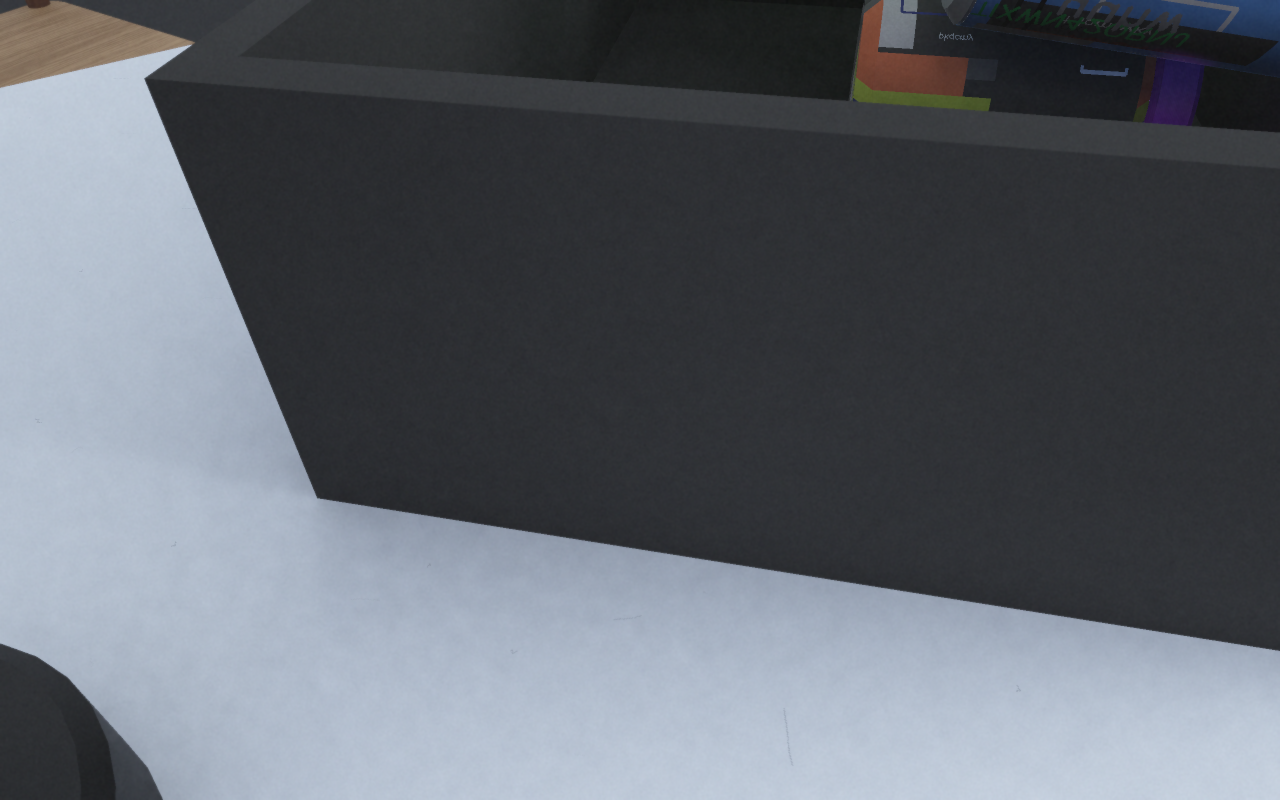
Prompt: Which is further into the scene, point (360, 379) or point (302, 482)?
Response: point (302, 482)

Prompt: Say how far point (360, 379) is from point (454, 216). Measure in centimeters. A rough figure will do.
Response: 6

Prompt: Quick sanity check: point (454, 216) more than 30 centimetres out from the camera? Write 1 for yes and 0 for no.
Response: 0

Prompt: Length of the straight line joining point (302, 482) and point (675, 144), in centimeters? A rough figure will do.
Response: 16

